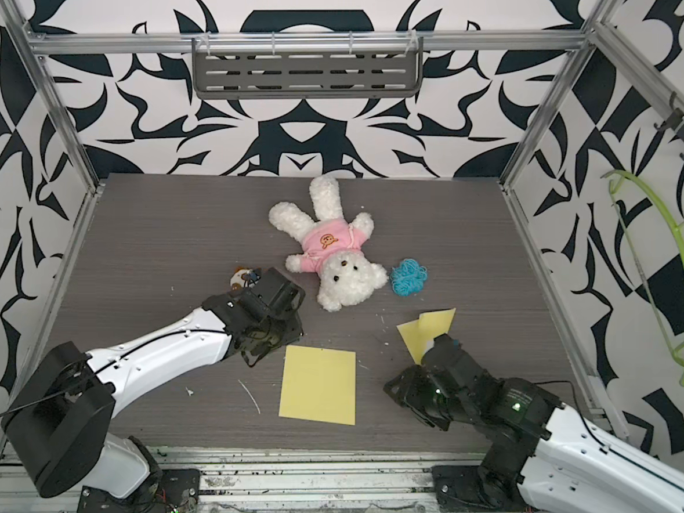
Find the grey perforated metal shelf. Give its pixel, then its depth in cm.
(270, 66), 96.8 cm
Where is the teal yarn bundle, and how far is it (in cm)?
(408, 279), 100.0 cm
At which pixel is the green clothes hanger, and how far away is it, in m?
(675, 354), 0.689 m
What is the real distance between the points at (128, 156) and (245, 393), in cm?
70.5
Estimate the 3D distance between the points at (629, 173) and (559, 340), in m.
0.37
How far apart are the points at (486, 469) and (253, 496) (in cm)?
38.5
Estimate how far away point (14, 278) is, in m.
0.93
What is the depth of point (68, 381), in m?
0.48
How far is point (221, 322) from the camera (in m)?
0.58
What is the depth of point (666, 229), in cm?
70.3
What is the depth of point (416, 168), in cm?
124.4
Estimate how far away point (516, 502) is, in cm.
66.2
